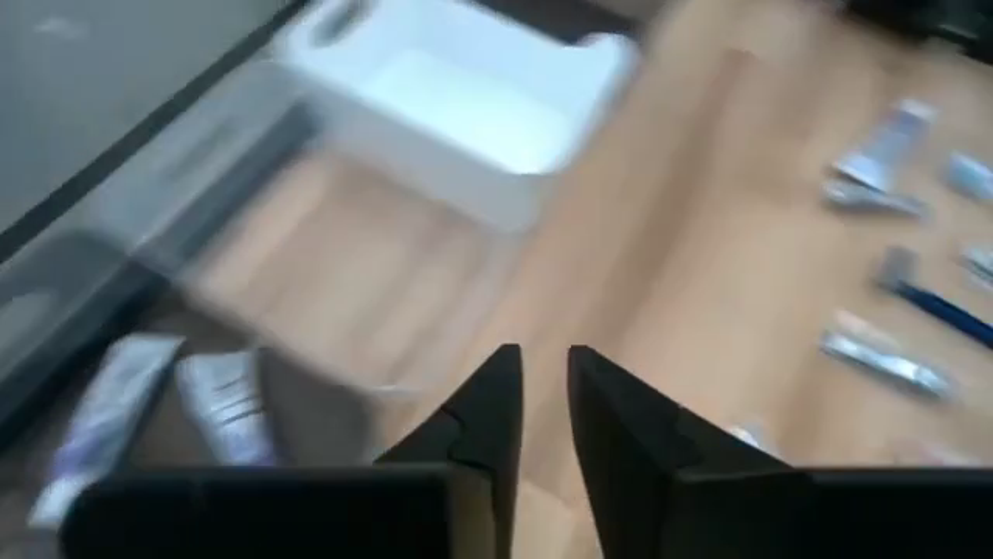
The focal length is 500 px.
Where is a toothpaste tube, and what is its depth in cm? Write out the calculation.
Pixel: (115, 401)
Edges: (73, 415), (126, 443)
Size in the image = sqrt((126 - 73)^2 + (443 - 415)^2) = 60 px
Physical size: about 3.1 cm
Distance = focal length * physical size / size in the image = 500 * 3.1 / 60 = 25.8 cm
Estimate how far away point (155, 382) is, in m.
0.287
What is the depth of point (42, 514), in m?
0.240
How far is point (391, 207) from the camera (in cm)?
35.7
